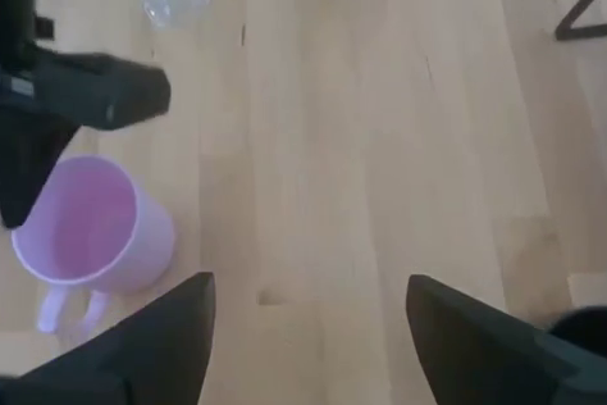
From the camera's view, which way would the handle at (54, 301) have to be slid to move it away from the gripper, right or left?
Left.
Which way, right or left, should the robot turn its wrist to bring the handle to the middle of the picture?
Left.
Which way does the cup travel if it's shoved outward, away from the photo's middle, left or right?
Left.
